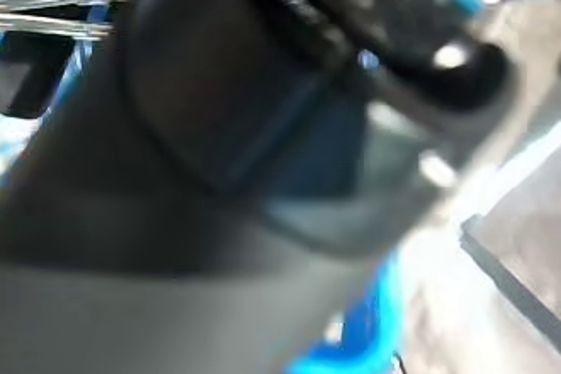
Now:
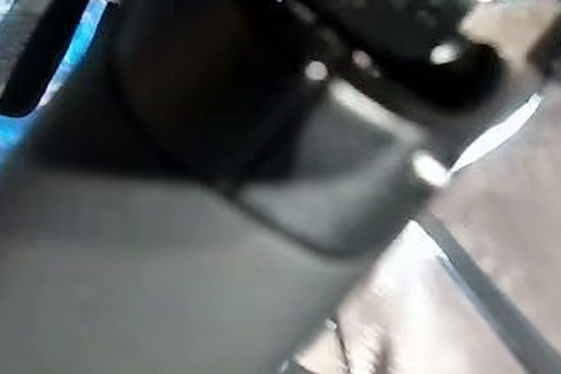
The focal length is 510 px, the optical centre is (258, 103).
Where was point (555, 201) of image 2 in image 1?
out of view
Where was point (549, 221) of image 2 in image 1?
out of view
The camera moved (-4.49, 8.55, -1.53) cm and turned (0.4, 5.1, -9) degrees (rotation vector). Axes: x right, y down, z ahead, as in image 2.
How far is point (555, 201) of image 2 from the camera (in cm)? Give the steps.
Match in image 1: out of view, so can't triangulate
Depth ≈ 71.3 cm
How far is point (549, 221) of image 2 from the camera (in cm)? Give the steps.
Match in image 1: out of view, so can't triangulate
Depth ≈ 70.4 cm
